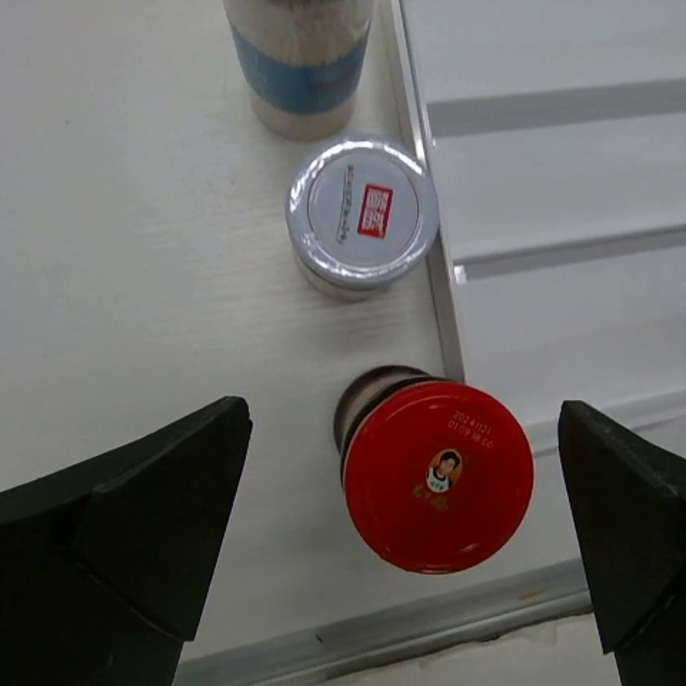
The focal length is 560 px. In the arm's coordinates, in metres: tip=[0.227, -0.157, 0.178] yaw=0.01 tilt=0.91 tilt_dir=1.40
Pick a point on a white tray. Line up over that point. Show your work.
White tray: at (613, 146)
Going straight down, the gripper lands at: (378, 399)
Gap right in the image ≈ 0.159 m
Gap up in the image ≈ 0.140 m
Image right, in the arm's axes = (cos(yaw), sin(yaw)) = (cos(0.01), sin(0.01)) = (1.000, 0.010)
Image up, in the arm's axes = (-sin(yaw), cos(yaw)) = (-0.010, 1.000)
Move = gap right × image right + gap up × image up = 0.159 × (1.000, 0.010) + 0.140 × (-0.010, 1.000) = (0.158, 0.142) m
Target = tip + move = (0.227, -0.157) + (0.158, 0.142) = (0.385, -0.015) m
Distance to move = √(0.158² + 0.142²) = 0.212 m
Lined up before the move (within 0.02 m)? 0.212 ≥ 0.02, so no
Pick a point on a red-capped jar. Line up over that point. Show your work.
Red-capped jar: at (436, 453)
Going straight down, the gripper lands at: (378, 399)
Gap right in the image ≈ 0.019 m
Gap up in the image ≈ -0.018 m
Image right, in the arm's axes = (cos(yaw), sin(yaw)) = (cos(0.01), sin(0.01)) = (1.000, 0.010)
Image up, in the arm's axes = (-sin(yaw), cos(yaw)) = (-0.010, 1.000)
Move = gap right × image right + gap up × image up = 0.019 × (1.000, 0.010) + (-0.018) × (-0.010, 1.000) = (0.019, -0.018) m
Target = tip + move = (0.227, -0.157) + (0.019, -0.018) = (0.246, -0.175) m
Distance to move = √(0.019² + (-0.018)²) = 0.026 m
Lined up before the move (within 0.02 m)? 0.026 ≥ 0.02, so no
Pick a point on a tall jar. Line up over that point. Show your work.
Tall jar: at (299, 49)
Going straight down, the gripper lands at: (378, 399)
Gap right in the image ≈ -0.027 m
Gap up in the image ≈ 0.129 m
Image right, in the arm's axes = (cos(yaw), sin(yaw)) = (cos(0.01), sin(0.01)) = (1.000, 0.010)
Image up, in the arm's axes = (-sin(yaw), cos(yaw)) = (-0.010, 1.000)
Move = gap right × image right + gap up × image up = -0.027 × (1.000, 0.010) + 0.129 × (-0.010, 1.000) = (-0.028, 0.129) m
Target = tip + move = (0.227, -0.157) + (-0.028, 0.129) = (0.199, -0.028) m
Distance to move = √((-0.028)² + 0.129²) = 0.132 m
Lined up before the move (within 0.02 m)? 0.132 ≥ 0.02, so no
